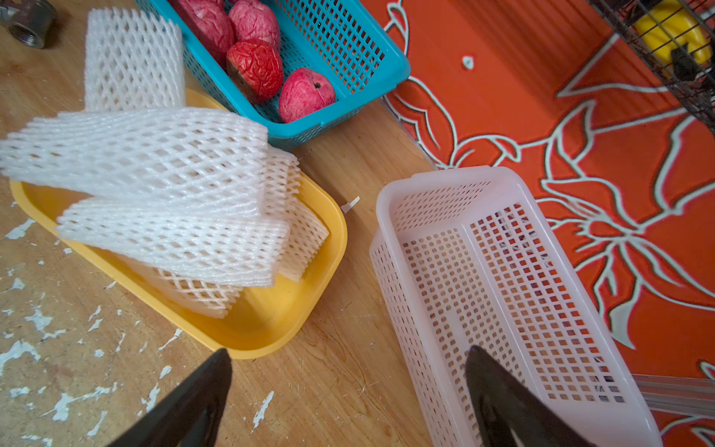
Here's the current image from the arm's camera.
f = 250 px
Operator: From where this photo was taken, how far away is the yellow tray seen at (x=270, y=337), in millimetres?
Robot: ~219 mm
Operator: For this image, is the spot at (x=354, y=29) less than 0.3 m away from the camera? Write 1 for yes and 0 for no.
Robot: 0
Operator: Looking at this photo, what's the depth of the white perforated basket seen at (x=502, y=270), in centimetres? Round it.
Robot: ~39 cm
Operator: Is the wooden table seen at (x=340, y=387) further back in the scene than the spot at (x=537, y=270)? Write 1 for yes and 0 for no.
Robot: 0
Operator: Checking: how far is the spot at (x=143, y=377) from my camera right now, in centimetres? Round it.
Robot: ~21 cm
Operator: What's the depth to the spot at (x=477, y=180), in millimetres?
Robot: ~336 mm
